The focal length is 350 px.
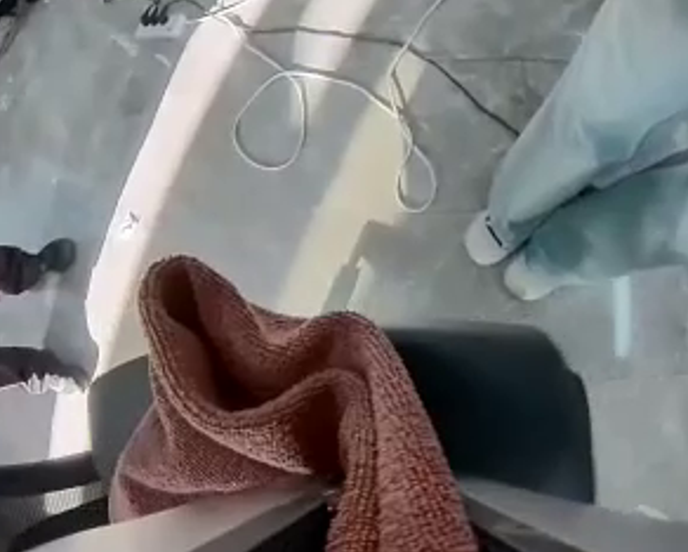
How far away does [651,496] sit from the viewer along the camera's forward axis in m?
0.66

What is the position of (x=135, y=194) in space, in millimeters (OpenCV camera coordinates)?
(-653, -257, 1034)

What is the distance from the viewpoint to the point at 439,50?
83.1cm

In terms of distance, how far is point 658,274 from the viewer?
2.269ft

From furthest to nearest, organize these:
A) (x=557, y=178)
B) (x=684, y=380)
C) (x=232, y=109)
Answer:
(x=232, y=109) > (x=684, y=380) > (x=557, y=178)

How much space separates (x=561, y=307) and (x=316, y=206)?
0.65 m

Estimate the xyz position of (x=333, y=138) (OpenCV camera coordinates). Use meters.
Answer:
(-0.030, -0.355, 0.890)

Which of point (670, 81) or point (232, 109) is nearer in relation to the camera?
point (670, 81)

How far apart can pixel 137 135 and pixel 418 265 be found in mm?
971

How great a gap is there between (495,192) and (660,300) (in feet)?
1.70

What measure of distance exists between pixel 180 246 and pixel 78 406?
716 mm

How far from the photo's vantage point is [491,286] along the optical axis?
2.589 feet

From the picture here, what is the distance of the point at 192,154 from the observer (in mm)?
988

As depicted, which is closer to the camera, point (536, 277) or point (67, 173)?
point (536, 277)

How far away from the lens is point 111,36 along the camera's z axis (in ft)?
3.66

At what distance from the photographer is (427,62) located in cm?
83.7

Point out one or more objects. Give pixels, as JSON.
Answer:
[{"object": "reddish-brown knitted cloth", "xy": [290, 404]}, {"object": "black padded chair armrest", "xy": [519, 404]}]

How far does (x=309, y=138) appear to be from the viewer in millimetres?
905
